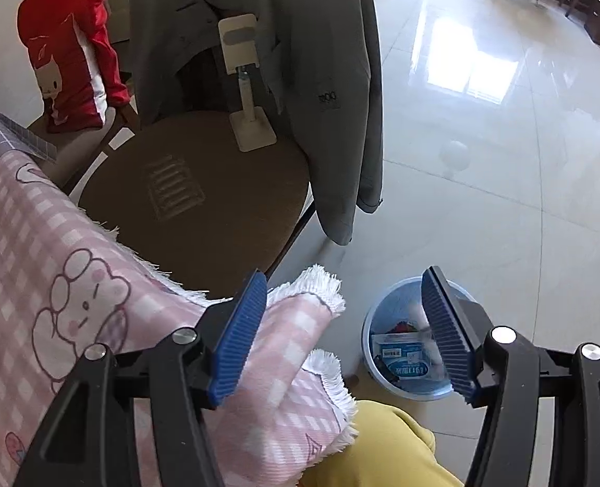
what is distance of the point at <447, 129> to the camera 110.6 centimetres
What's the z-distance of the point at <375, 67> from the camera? 39.0 centimetres
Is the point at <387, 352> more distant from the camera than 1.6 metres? no
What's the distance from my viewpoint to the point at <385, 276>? 87.2 centimetres
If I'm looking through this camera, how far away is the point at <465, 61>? 132.3 centimetres
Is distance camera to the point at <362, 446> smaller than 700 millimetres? yes
